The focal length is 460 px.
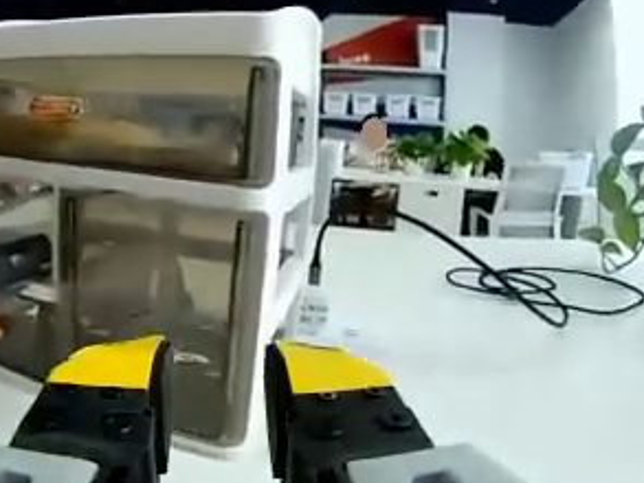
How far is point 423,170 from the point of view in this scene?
331.5 cm

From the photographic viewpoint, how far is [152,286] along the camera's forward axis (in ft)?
0.71

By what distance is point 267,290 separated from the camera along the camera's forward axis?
0.718 feet

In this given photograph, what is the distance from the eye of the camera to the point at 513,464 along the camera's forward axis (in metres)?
0.23

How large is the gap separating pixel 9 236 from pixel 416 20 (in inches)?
213.63

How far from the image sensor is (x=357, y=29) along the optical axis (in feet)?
16.26

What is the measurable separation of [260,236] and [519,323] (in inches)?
14.31

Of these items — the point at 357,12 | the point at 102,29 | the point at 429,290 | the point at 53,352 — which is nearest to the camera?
the point at 102,29

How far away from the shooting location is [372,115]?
5.04 meters

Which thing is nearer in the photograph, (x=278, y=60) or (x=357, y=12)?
(x=278, y=60)

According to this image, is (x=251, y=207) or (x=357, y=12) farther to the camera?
(x=357, y=12)

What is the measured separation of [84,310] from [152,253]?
56mm

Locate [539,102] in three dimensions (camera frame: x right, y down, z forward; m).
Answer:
(2.544, -1.406, 4.717)

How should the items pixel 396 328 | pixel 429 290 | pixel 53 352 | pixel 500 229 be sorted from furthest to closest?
pixel 500 229
pixel 429 290
pixel 396 328
pixel 53 352

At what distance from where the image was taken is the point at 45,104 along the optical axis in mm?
205

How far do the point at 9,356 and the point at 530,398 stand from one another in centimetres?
35.6

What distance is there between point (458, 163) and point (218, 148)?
3201 mm

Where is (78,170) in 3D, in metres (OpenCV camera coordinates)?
(-0.121, -0.033, 0.207)

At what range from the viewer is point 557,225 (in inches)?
106.19

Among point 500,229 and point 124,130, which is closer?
point 124,130

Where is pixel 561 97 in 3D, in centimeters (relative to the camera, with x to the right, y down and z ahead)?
(274.1, -139.4, 451.1)

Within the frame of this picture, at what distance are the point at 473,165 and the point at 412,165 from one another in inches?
18.26

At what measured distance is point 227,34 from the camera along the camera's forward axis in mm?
190
